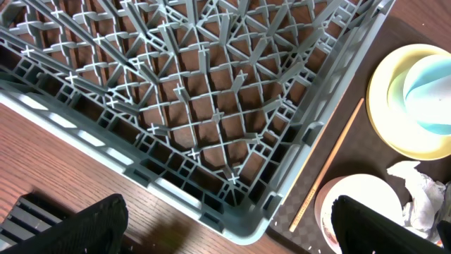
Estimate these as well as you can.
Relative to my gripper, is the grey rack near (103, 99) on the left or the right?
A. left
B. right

A

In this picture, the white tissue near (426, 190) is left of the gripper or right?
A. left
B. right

B

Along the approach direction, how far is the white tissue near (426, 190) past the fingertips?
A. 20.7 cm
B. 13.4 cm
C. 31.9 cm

A

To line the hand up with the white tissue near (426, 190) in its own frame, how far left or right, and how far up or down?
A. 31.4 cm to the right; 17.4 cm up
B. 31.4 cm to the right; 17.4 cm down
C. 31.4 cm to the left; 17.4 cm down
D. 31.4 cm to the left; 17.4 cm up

B

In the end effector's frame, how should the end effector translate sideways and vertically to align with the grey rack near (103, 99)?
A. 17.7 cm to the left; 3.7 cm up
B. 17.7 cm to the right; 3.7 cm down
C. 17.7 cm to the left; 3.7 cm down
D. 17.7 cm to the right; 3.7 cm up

C

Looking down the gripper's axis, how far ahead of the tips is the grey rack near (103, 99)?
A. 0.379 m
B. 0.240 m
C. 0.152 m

B

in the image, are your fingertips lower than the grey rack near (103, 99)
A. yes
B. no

A

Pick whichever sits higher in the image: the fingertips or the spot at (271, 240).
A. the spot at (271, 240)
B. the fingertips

B

